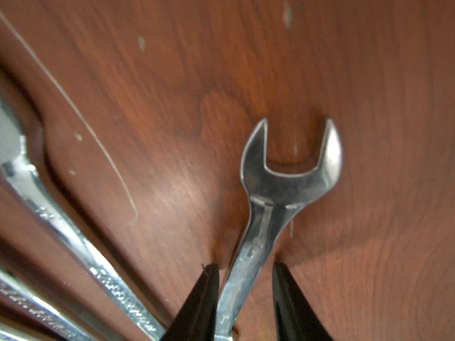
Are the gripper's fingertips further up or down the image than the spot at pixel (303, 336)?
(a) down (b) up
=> b
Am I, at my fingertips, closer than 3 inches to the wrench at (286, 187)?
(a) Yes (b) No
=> a
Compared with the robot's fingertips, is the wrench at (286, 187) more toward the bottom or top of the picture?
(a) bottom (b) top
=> b
